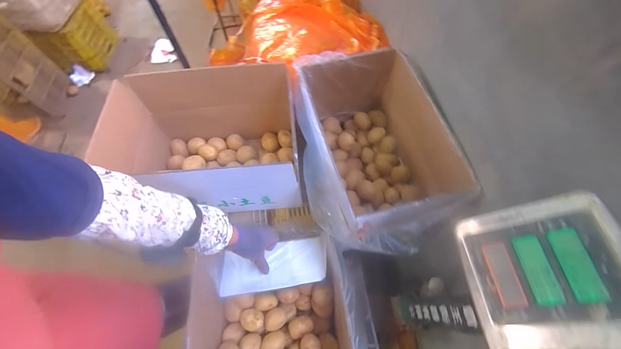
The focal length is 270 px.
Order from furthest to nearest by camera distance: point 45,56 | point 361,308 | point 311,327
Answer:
1. point 45,56
2. point 361,308
3. point 311,327

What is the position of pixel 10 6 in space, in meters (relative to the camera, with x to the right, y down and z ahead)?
(-1.564, -0.879, 1.416)

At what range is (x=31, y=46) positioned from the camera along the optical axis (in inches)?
59.34

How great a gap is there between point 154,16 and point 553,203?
105.03 inches

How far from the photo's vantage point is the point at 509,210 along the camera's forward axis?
0.320 m

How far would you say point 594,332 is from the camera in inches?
9.98

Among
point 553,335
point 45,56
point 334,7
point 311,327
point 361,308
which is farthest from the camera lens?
point 45,56

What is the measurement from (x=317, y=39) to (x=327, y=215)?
0.592m

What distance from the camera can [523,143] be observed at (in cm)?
40.5

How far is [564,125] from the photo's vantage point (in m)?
0.339

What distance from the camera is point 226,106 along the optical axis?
742 millimetres

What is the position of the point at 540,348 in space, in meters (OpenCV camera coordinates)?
(0.233, 0.177, 0.276)

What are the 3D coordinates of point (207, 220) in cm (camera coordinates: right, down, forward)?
(-17.3, 7.7, 45.7)

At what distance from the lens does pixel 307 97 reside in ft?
1.949

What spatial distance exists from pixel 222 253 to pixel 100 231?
1.295ft

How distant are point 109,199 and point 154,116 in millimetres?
539

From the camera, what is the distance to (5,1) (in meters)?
1.392

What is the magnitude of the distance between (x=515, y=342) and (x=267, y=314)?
48.3 cm

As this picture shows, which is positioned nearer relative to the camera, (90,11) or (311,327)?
(311,327)

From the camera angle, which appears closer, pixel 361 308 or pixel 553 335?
pixel 553 335

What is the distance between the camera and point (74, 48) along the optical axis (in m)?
1.615

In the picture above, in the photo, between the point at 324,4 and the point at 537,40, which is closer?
the point at 537,40

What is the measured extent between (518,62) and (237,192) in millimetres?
573
